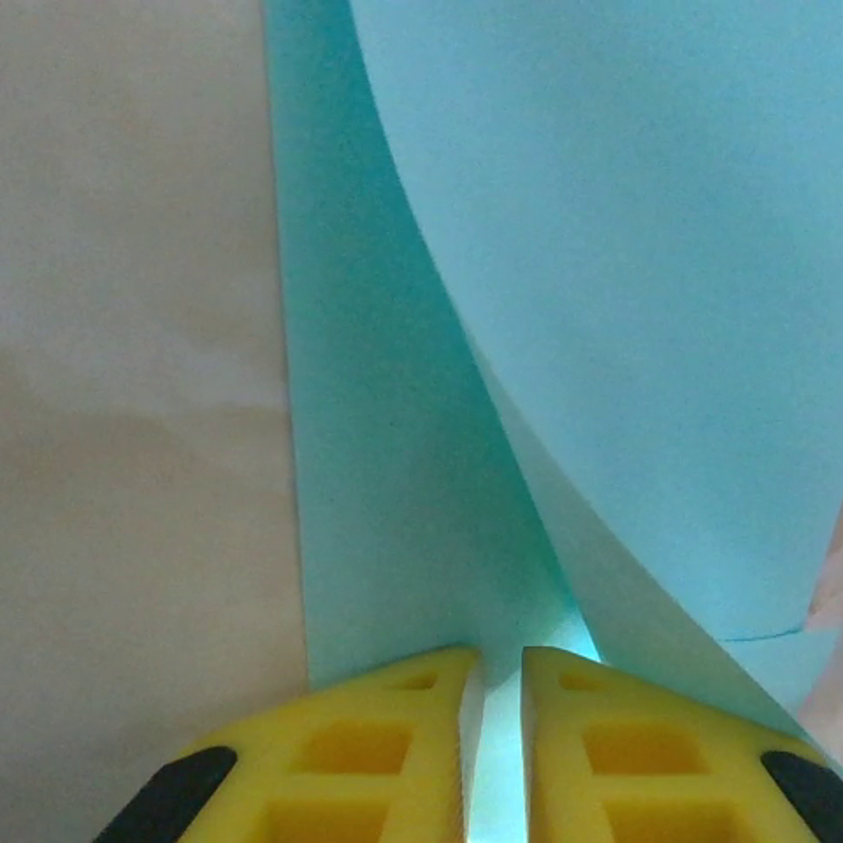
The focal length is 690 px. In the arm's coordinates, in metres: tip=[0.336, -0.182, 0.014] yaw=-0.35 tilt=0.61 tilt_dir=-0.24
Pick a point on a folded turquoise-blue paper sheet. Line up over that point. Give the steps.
Folded turquoise-blue paper sheet: pixel (678, 264)
Spot straight below the gripper: (489, 671)
Error right in the image: about 0.027 m
Error up in the image: about 0.054 m
Image right, in the arm's axes = (cos(yaw), sin(yaw)) = (cos(-0.35), sin(-0.35)) = (0.939, -0.343)
Image up, in the arm's axes = (-sin(yaw), cos(yaw)) = (0.343, 0.939)
Move = error right * image right + error up * image up = 0.027 * (0.939, -0.343) + 0.054 * (0.343, 0.939) = (0.044, 0.041) m
Target = tip + move = (0.336, -0.182) + (0.044, 0.041) = (0.380, -0.141) m
Length of the move = sqrt(0.044^2 + 0.041^2) = 0.060 m
Lined up before the move (within 0.02 m)? 0.060 >= 0.02, so no
